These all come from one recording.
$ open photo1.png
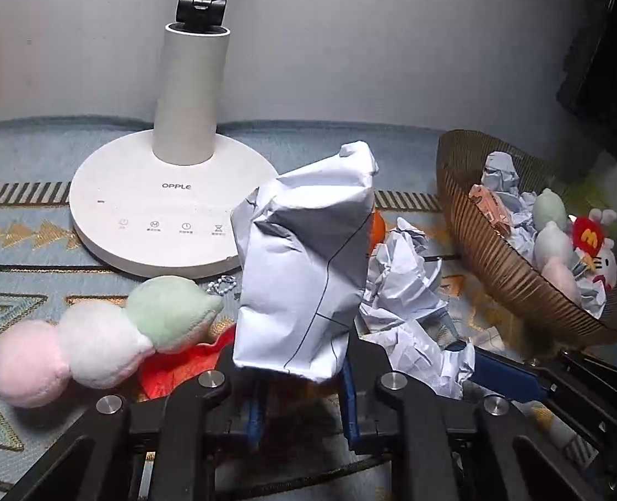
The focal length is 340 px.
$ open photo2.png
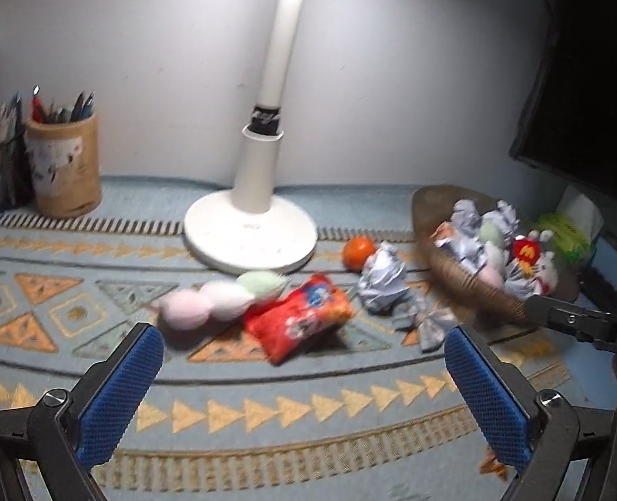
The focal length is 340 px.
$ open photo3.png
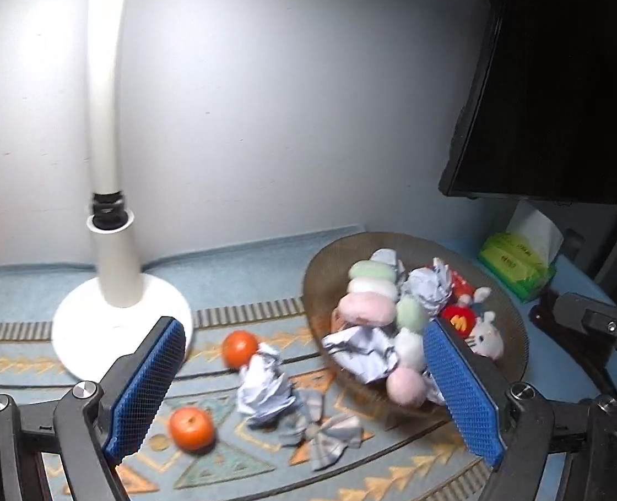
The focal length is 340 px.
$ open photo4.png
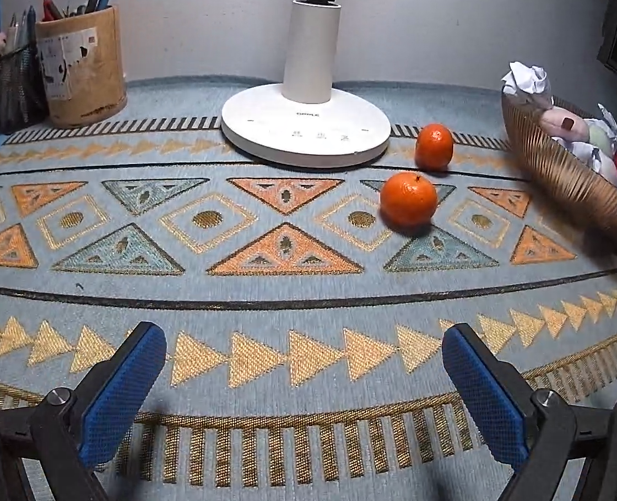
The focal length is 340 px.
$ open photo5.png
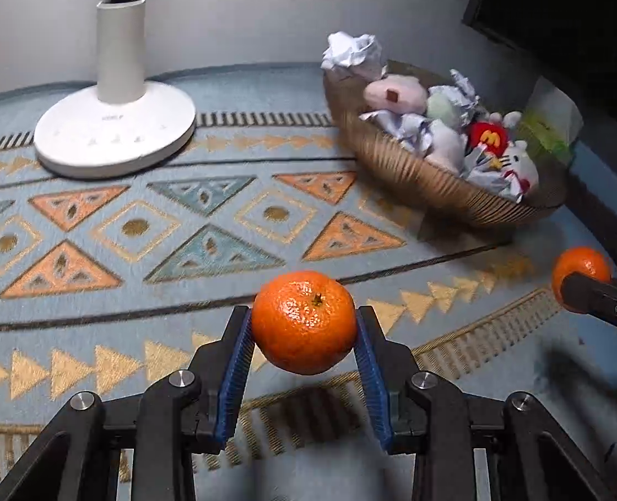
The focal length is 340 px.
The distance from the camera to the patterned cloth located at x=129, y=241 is 19.1 centimeters.
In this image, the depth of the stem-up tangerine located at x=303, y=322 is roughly 10.1 centimeters.
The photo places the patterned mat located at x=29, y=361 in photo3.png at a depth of 24.3 centimeters.
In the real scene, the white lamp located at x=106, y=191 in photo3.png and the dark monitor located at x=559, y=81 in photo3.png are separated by 52.7 centimeters, point to point.
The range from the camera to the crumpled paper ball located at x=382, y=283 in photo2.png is 32.3 centimeters.
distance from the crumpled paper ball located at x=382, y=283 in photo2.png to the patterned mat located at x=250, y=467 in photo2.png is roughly 20.6 centimeters
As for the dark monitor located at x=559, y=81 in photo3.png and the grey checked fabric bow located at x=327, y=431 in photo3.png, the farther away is the dark monitor.
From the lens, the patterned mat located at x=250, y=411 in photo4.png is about 12.8 centimeters away.
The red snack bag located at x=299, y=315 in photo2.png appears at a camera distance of 27.1 centimeters.
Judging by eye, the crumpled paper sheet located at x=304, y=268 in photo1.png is 7.5 centimeters from the camera.
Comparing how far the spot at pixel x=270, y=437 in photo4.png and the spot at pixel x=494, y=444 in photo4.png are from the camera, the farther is the spot at pixel x=270, y=437 in photo4.png.
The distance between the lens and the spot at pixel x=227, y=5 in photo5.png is 29.1 centimeters.
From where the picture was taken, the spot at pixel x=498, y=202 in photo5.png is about 19.9 centimeters away.
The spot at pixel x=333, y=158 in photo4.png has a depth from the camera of 24.3 centimeters.
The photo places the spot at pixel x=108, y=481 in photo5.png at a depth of 5.3 centimeters.
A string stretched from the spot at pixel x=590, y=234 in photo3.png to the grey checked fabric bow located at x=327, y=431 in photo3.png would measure 127.5 centimeters.
